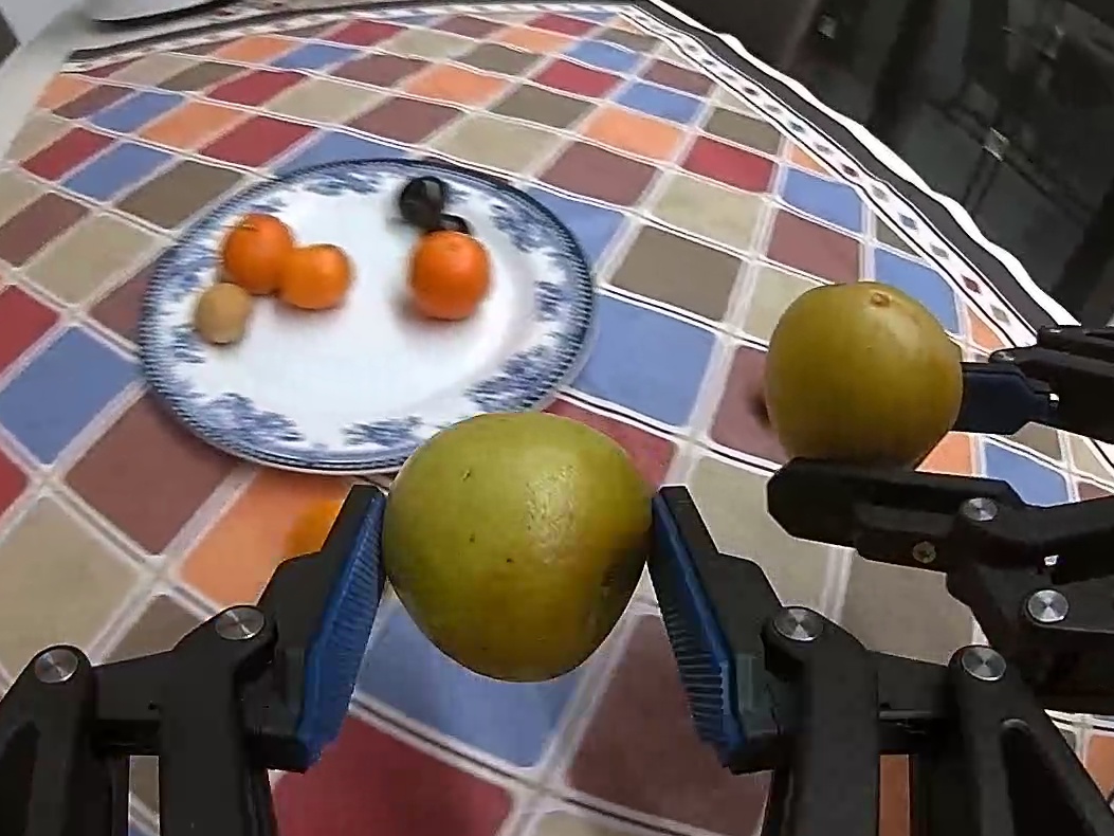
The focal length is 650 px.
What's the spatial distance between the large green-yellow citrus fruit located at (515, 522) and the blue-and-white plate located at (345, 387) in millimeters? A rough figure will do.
Estimated: 186 millimetres.

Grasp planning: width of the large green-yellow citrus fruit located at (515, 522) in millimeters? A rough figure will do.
46 millimetres

